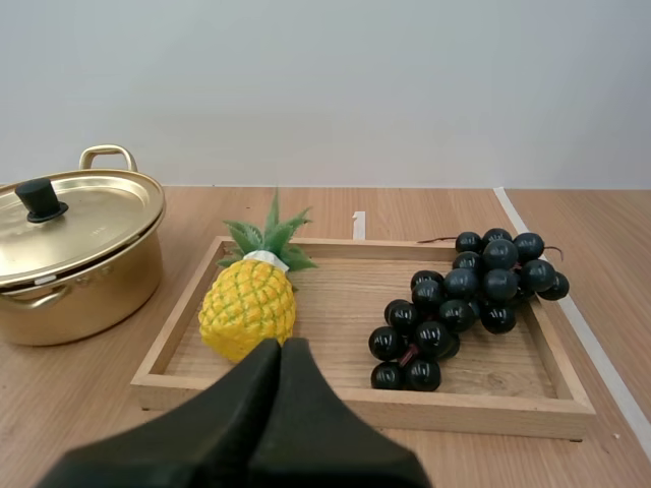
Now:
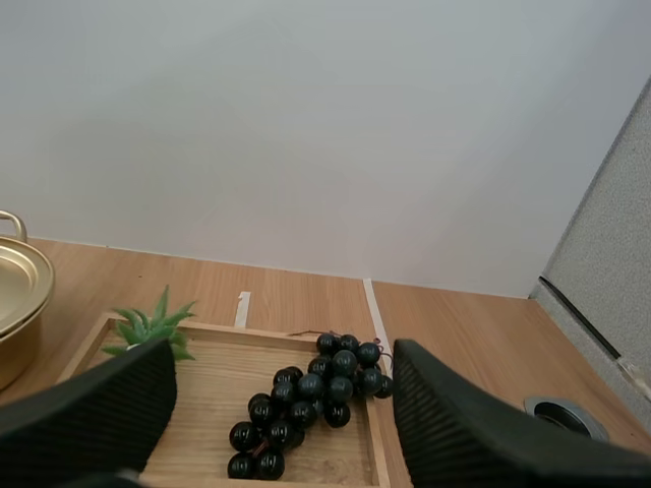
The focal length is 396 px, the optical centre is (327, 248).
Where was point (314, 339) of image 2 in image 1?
[450, 244]
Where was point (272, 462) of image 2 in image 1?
[425, 370]
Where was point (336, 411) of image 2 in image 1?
[497, 313]
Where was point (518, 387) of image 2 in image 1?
out of view
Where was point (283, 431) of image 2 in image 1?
[435, 333]
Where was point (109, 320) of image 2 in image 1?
[222, 243]
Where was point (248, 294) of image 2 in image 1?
[363, 213]
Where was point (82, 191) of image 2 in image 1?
[182, 128]
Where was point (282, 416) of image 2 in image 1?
[429, 318]
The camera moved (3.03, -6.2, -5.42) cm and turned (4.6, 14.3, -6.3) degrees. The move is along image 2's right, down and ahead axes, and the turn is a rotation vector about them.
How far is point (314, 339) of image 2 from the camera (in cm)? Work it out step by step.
Match in image 1: (450, 244)
Lens distortion: small
Corrected for the turn = (450, 244) rotated by (-4.6, -14.3, 6.3) degrees = (346, 283)
Disparity in y = 283 - 339 = -56 px
Pixels from centre = 283 - 248 = 35 px
Depth = (focal length * move down - pixels from centre * move ahead) / disparity = (396 * (-6.2) - 35 * (-5.42)) / (-56) = (-2455.2 - (-189.7)) / (-56) = -2265.5 / (-56) = 40.5 cm
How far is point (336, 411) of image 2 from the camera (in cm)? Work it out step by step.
Match in image 1: (497, 313)
Lens distortion: small
Corrected for the turn = (497, 313) rotated by (-4.6, -14.3, 6.3) degrees = (382, 353)
Disparity in y = 353 - 411 = -58 px
Pixels from centre = 353 - 248 = 105 px
Depth = (focal length * move down - pixels from centre * move ahead) / disparity = (396 * (-6.2) - 105 * (-5.42)) / (-58) = (-2455.2 - (-569.1)) / (-58) = -1886.1 / (-58) = 32.5 cm
